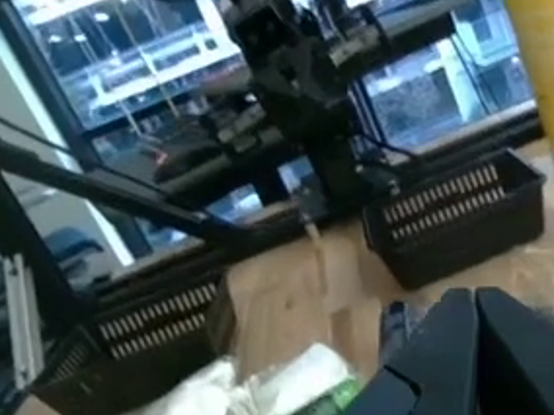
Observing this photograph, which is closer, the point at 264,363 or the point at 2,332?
the point at 264,363

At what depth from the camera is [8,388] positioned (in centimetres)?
73.5

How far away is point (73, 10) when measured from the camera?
4018 millimetres

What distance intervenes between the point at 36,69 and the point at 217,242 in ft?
12.07

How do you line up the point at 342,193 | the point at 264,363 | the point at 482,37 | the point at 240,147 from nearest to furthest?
the point at 264,363, the point at 240,147, the point at 342,193, the point at 482,37

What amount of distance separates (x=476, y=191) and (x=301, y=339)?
0.714 ft

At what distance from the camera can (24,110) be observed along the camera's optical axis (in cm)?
401.5

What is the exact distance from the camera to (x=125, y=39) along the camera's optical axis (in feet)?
13.19

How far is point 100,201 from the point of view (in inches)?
30.49

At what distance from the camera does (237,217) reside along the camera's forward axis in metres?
1.00

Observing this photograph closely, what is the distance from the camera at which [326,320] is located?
0.55m

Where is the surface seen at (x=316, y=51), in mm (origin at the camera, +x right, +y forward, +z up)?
(37, 569, 139)

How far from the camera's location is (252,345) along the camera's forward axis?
571 millimetres

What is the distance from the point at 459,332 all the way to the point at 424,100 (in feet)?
13.16

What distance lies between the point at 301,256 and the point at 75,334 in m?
0.23

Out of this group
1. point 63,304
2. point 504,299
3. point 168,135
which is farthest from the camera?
point 168,135

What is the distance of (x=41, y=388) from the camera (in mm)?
546

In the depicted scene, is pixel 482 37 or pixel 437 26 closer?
pixel 437 26

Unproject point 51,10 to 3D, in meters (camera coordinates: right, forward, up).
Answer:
(-1.268, 4.035, 1.148)

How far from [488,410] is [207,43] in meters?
4.03

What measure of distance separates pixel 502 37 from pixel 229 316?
3.66m

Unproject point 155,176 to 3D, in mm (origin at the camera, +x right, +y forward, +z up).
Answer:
(-194, 1127, 52)

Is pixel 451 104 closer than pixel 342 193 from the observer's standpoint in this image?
No
